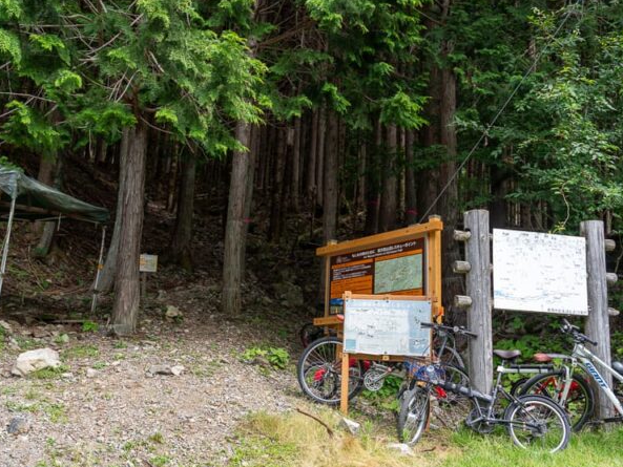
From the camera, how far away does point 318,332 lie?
27.8ft

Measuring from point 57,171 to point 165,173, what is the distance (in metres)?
10.8

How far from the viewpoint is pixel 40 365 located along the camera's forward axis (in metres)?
5.85

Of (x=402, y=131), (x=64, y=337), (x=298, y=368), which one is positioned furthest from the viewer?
(x=402, y=131)

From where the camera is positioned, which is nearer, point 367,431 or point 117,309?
point 367,431

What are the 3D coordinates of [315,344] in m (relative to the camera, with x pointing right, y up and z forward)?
(0.05, -1.25, 6.28)

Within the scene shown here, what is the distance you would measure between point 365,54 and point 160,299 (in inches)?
215

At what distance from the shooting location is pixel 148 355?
6.89 m

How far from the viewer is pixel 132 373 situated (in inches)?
241

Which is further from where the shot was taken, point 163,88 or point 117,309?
point 117,309

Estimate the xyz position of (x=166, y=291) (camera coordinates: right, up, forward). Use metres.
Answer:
(-2.82, -1.12, 10.81)

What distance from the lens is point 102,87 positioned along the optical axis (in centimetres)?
689

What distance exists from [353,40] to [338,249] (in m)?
3.34

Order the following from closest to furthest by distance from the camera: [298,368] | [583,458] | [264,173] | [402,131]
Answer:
[583,458]
[298,368]
[402,131]
[264,173]

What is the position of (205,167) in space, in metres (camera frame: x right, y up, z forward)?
(-4.35, 2.71, 22.93)

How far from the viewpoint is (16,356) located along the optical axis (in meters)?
6.37

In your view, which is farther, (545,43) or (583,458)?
(545,43)

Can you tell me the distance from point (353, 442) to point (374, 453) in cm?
20

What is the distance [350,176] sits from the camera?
16867 millimetres

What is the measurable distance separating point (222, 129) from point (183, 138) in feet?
1.68

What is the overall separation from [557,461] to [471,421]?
2.94ft

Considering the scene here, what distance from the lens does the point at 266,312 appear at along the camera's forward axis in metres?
10.1

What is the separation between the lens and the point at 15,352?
653cm
